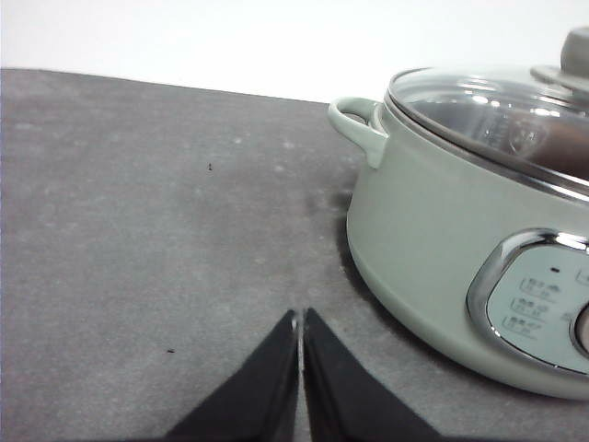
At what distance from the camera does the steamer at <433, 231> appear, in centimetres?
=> 23.6
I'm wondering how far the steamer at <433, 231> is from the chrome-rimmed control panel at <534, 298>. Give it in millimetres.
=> 59
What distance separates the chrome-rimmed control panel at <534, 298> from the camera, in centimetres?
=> 20.4
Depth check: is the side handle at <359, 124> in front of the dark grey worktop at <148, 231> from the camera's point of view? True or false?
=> True
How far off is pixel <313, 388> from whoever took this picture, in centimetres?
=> 9.2
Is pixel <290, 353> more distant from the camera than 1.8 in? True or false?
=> True
